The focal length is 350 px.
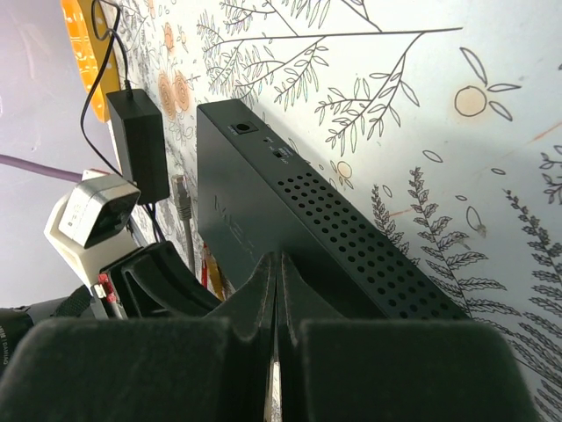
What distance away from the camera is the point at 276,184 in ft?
0.467

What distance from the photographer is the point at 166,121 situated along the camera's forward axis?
0.318 meters

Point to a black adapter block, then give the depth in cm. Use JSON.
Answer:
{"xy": [140, 145], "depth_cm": 33.1}

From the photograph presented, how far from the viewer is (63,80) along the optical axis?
0.586 metres

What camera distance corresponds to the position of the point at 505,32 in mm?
80

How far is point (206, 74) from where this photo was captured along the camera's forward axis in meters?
0.217

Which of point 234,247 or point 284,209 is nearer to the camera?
point 284,209

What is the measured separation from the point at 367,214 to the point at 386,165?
0.023 m

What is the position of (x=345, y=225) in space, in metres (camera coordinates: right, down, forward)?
(0.024, 0.004, 0.132)

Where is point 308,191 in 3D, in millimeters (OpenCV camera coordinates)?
(11, -10, 143)

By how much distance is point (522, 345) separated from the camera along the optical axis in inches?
3.92

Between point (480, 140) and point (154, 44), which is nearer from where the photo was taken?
point (480, 140)

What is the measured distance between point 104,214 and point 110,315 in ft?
0.226

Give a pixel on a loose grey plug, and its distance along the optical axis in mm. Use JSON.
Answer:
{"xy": [183, 199], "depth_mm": 320}

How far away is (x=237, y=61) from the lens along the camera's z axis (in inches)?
7.17

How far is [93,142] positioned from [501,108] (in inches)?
28.35

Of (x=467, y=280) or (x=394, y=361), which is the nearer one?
(x=394, y=361)

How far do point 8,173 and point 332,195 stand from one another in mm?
689

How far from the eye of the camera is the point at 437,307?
112 mm
